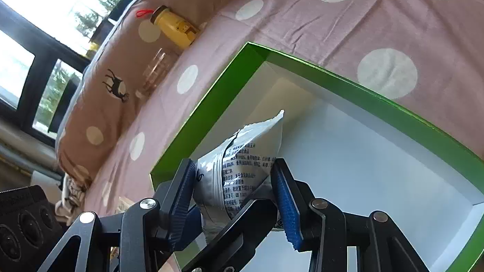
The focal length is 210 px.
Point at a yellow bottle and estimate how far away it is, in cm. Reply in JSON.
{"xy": [173, 25], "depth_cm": 51.5}
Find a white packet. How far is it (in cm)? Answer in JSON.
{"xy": [238, 166], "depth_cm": 10.1}
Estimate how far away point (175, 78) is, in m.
0.489
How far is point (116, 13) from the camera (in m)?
1.074
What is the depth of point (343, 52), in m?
0.225
